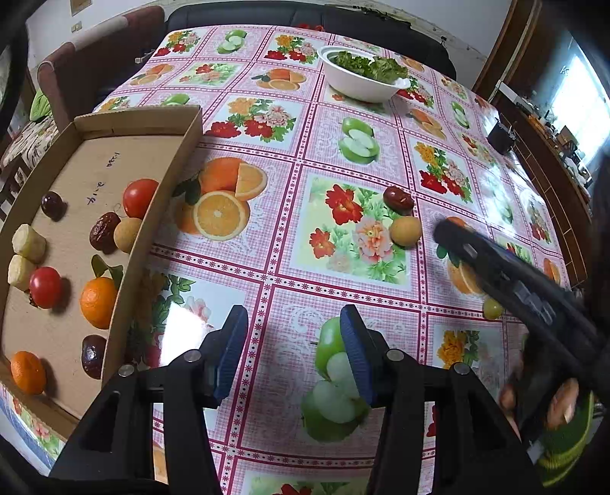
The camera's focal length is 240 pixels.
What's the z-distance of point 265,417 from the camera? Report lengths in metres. approximately 0.117 m
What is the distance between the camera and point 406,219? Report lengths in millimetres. approximately 174 mm
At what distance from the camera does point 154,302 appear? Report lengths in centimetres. approximately 13.9 cm
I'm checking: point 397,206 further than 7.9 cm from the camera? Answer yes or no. yes
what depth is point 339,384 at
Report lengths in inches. approximately 5.2 in
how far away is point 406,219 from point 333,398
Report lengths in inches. approximately 5.7 in
